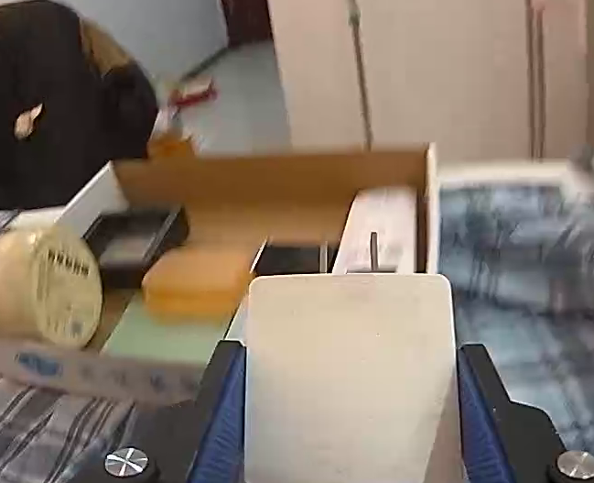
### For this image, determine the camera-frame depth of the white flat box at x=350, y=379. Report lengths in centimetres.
11.2

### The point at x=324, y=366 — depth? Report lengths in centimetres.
11.4

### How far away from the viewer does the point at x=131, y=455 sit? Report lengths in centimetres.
8.0

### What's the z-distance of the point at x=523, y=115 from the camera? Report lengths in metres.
1.571

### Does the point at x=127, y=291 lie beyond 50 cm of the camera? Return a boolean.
False

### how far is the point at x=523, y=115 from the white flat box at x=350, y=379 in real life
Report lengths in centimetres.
165.4

